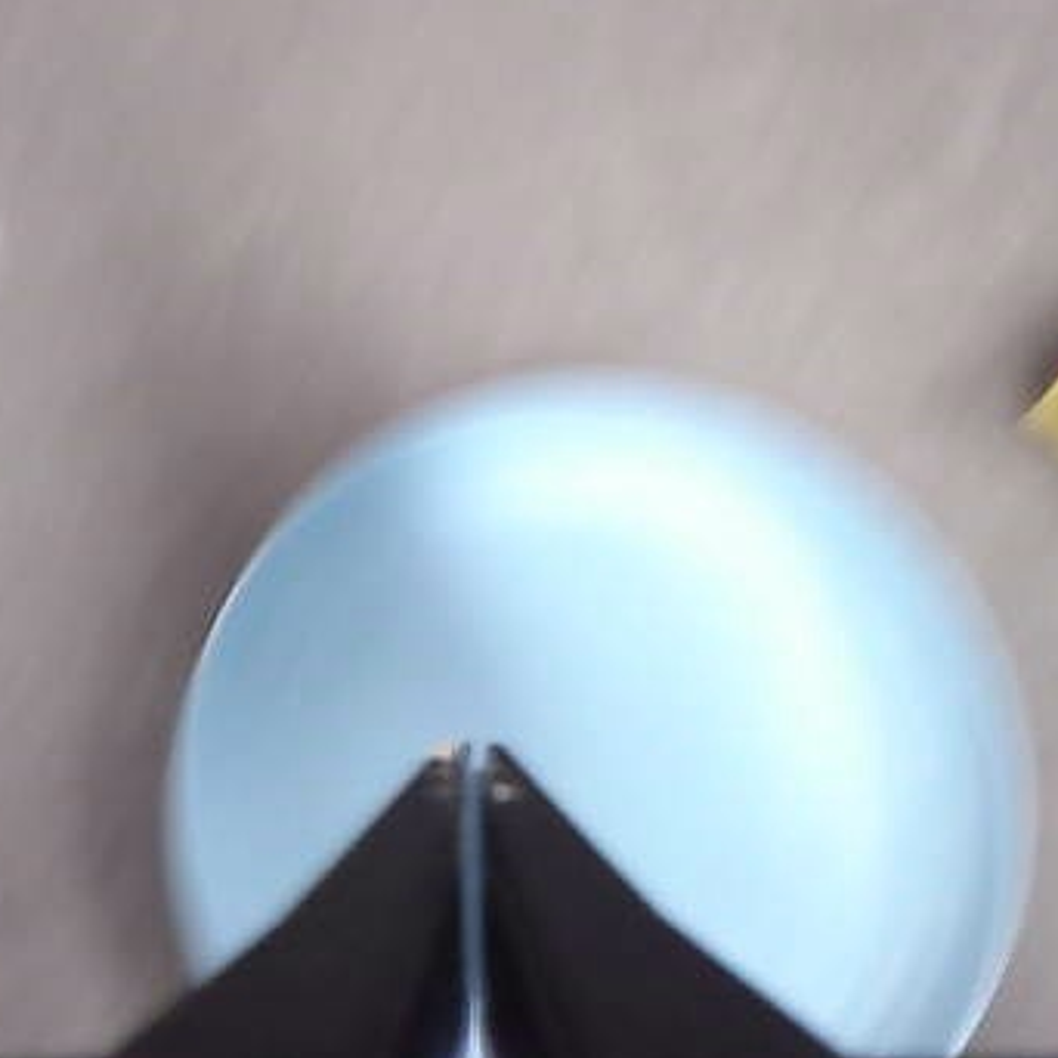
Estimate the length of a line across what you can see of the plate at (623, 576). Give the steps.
True size ≈ 20.9 cm
Edge pixels: (204, 647), (1024, 750)
Size in the image = √((1024 - 204)² + (750 - 647)²) = 826 px
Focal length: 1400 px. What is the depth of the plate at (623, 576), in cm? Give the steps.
Depth = focal length · true size / size in the image = 1400 · 20.9 / 826 = 35.4 cm
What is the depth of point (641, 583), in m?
0.380
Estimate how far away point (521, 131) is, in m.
0.460
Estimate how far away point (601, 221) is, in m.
0.444
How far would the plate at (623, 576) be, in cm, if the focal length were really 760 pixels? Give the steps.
Depth = focal length · true size / size in the image = 760 · 20.9 / 826 = 19.2 cm
